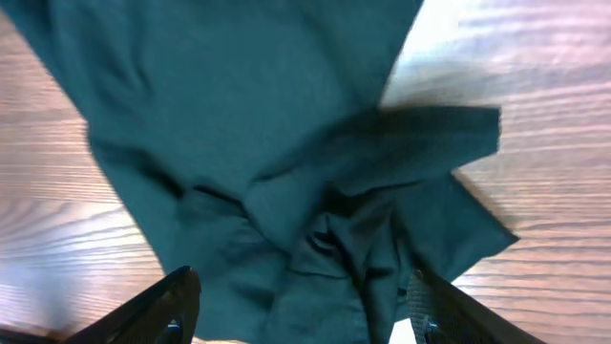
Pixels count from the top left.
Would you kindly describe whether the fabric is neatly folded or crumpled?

The fabric is crumpled, with loose folds and creases.

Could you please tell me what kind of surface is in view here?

A wooden tabletop or floor

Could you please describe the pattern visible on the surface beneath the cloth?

It has a streaky grain pattern in lighter and darker brown tones.

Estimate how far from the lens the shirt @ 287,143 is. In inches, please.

8.6

